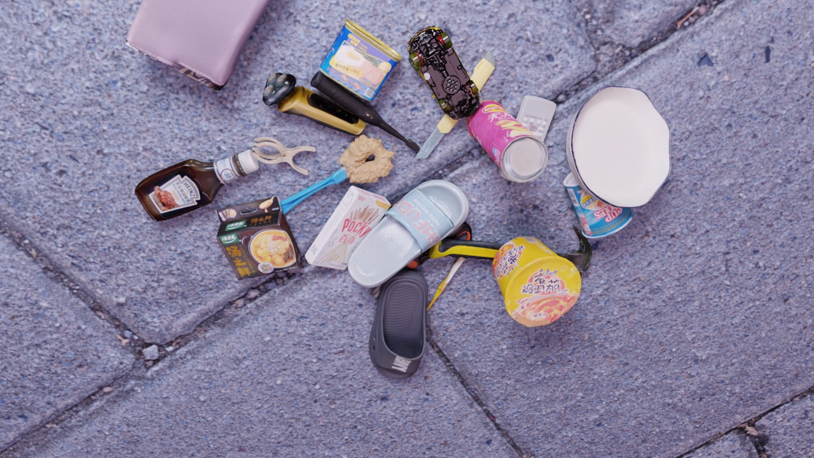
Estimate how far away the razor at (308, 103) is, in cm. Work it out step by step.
Edges: (265, 82), (364, 129)
True size across the view ≈ 17.2 cm
Size in pixels = sqrt((364 - 265)^2 + (129 - 82)^2) = 110 px
Focal length ≈ 580 px
Depth = focal length * true size / size in pixels = 580 * 17.2 / 110 = 90.7 cm
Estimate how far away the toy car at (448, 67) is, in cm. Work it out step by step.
Edges: (420, 30), (468, 116)
True size across the view ≈ 15.7 cm
Size in pixels = sqrt((468 - 420)^2 + (116 - 30)^2) = 98 px
Depth = focal length * true size / size in pixels = 580 * 15.7 / 98 = 92.9 cm
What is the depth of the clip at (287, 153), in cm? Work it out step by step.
Edges: (254, 154), (306, 170)
True size across the view ≈ 9.0 cm
Size in pixels = sqrt((306 - 254)^2 + (170 - 154)^2) = 54 px
Depth = focal length * true size / size in pixels = 580 * 9.0 / 54 = 96.7 cm
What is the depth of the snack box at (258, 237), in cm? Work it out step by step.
Edges: (221, 247), (289, 228)
True size across the view ≈ 12.3 cm
Size in pixels = sqrt((289 - 221)^2 + (247 - 228)^2) = 71 px
Depth = focal length * true size / size in pixels = 580 * 12.3 / 71 = 100.5 cm
